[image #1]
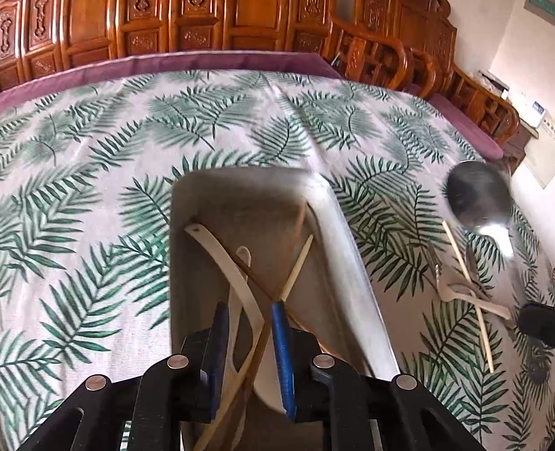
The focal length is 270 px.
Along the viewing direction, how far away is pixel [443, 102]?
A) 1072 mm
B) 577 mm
A
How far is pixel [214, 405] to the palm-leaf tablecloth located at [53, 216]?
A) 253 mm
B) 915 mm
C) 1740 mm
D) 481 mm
A
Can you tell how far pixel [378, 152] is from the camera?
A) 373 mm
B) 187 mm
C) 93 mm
A
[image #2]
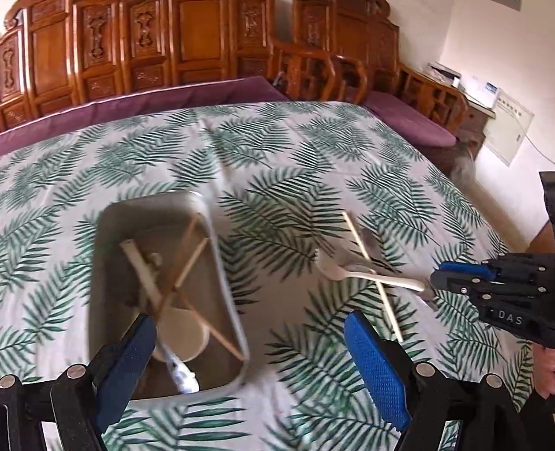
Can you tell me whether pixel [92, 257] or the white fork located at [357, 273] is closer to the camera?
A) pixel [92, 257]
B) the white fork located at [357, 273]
A
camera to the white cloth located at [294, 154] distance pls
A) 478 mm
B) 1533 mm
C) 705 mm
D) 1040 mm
A
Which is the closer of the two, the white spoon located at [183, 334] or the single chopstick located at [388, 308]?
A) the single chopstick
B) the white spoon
B
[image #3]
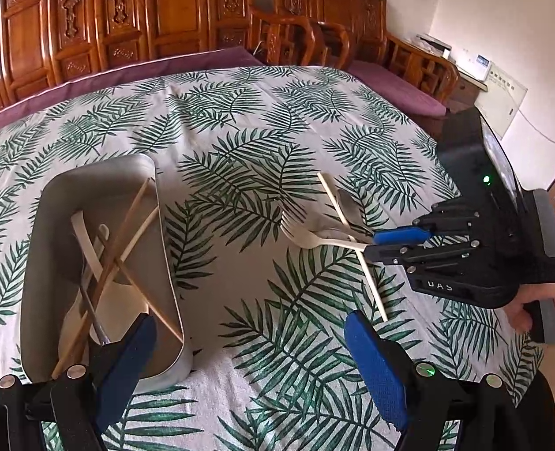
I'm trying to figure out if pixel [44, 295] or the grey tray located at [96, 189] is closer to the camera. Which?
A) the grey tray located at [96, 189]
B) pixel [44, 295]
B
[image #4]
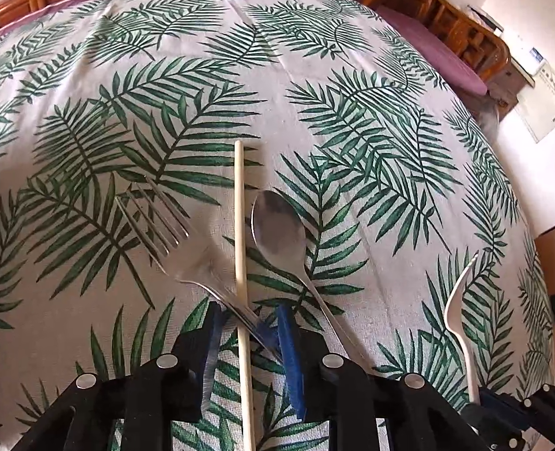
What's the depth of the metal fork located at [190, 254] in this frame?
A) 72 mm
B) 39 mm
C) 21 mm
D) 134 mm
D
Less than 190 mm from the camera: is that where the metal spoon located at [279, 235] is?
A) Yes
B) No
A
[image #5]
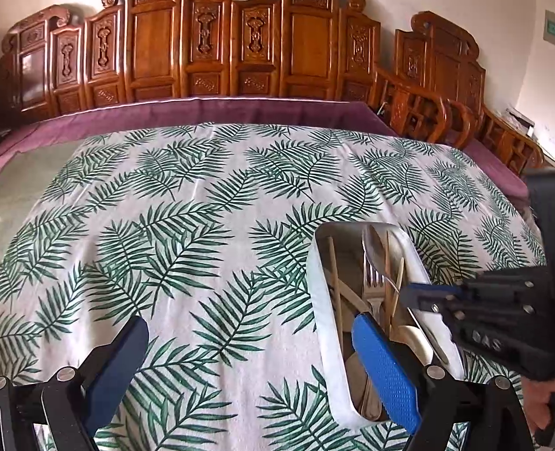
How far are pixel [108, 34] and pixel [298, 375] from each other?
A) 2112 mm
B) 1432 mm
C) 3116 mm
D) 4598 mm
B
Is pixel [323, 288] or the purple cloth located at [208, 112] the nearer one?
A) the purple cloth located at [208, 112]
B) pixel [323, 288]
B
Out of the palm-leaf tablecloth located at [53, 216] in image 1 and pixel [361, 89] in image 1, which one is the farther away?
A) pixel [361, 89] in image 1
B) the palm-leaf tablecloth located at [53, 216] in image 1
A
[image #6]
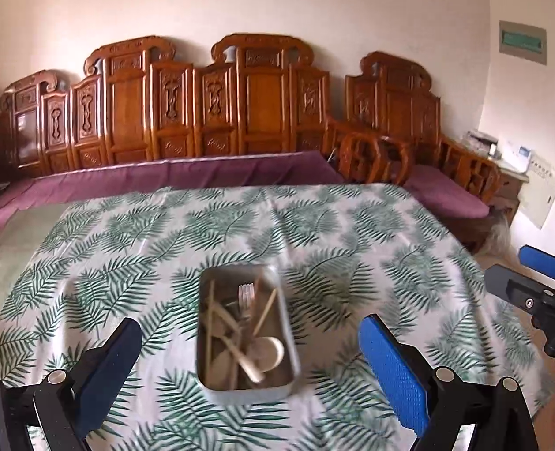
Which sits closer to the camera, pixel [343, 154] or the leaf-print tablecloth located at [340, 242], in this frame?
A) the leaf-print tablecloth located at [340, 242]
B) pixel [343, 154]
A
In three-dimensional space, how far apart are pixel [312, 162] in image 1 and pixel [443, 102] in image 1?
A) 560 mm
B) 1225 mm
B
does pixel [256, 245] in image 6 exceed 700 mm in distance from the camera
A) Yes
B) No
B
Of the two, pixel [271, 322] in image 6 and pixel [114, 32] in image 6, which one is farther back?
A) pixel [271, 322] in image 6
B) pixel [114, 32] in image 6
B
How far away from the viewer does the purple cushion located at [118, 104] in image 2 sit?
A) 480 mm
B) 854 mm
B
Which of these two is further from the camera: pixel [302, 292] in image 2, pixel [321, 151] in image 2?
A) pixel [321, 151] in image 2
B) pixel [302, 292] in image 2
A
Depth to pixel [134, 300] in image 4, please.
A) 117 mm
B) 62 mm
A
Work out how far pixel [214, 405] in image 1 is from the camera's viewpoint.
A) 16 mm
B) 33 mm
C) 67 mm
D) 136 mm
C
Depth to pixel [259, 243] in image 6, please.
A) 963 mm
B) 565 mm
B
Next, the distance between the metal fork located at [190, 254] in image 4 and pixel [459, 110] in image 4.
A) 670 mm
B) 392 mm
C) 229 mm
B
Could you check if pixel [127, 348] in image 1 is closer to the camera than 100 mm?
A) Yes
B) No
B
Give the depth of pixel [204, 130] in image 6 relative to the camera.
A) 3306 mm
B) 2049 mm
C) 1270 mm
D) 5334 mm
C
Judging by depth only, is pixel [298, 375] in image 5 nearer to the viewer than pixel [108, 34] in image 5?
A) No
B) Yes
B
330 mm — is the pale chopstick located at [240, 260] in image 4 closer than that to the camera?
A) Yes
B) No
A
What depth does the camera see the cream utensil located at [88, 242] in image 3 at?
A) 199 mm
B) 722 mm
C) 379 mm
A
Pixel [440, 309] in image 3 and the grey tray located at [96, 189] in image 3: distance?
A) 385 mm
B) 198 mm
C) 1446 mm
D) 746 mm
A
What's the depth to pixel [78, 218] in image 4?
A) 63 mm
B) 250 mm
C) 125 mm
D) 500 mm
C
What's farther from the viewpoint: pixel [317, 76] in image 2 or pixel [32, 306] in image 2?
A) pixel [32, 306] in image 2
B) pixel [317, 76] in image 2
B
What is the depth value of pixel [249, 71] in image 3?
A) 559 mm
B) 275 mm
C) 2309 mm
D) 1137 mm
A
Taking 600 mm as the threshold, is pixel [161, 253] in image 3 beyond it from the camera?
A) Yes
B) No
B
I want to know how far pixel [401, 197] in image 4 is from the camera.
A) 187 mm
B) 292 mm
A
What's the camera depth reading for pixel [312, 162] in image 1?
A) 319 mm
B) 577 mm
A
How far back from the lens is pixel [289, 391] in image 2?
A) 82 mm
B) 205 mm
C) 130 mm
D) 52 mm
B
